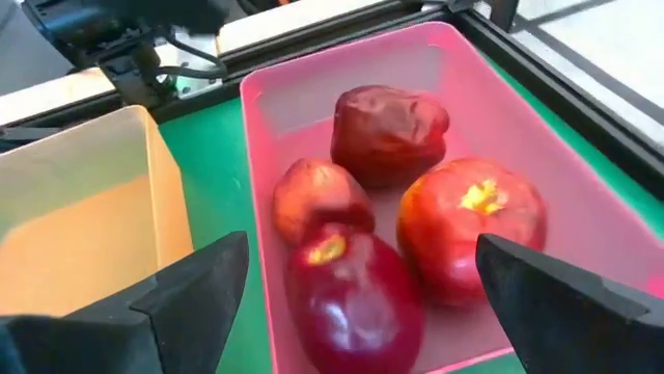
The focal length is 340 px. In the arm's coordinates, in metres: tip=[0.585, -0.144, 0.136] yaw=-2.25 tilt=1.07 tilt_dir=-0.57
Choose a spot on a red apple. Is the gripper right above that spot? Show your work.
Red apple: at (351, 286)
Where the gripper would land: (378, 302)
Offset right in the picture ~ -0.011 m
Offset up in the picture ~ 0.006 m
Picture right, in the arm's axes = (cos(yaw), sin(yaw)) = (cos(-2.25), sin(-2.25)) = (-0.628, -0.778)
Picture up, in the arm's axes = (-sin(yaw), cos(yaw)) = (0.778, -0.628)
Move = offset right * picture right + offset up * picture up = -0.011 * (-0.628, -0.778) + 0.006 * (0.778, -0.628) = (0.012, 0.005) m
Goal = tip + move = (0.585, -0.144) + (0.012, 0.005) = (0.597, -0.139) m
Distance to move = sqrt(0.012**2 + 0.005**2) = 0.013 m
Lined up (within 0.02 m)? 0.013 < 0.02, so yes
